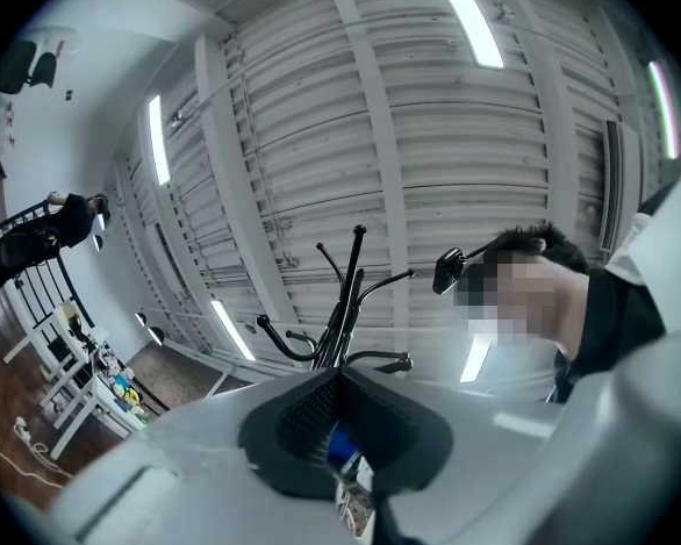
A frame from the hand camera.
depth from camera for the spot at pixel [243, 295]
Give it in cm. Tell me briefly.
The spot at pixel [243, 295] appears at a camera distance of 274.2cm.
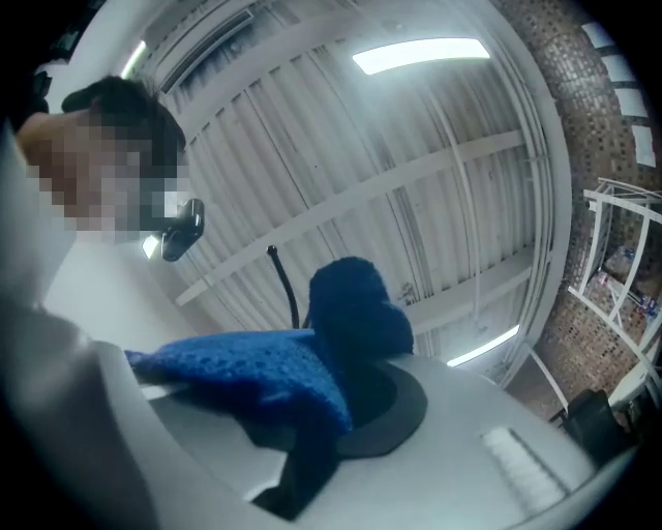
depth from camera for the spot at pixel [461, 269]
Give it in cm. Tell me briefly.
The spot at pixel [461, 269] appears at a camera distance of 167.0cm.
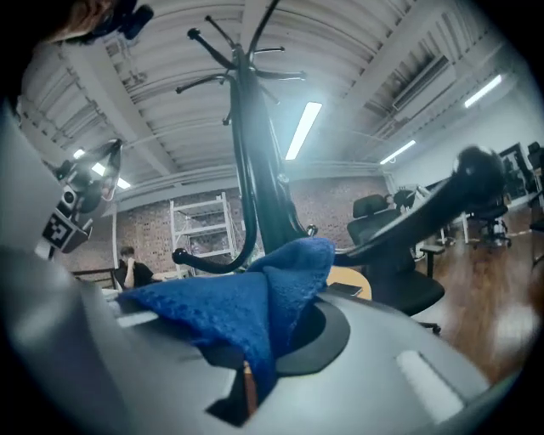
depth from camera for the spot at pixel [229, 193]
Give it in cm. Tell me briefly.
The spot at pixel [229, 193] appears at a camera distance of 279.8cm.
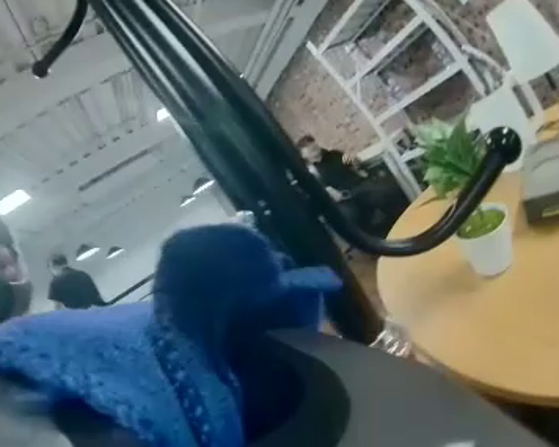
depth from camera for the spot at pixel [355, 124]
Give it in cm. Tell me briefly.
The spot at pixel [355, 124] appears at a camera distance of 300.2cm.
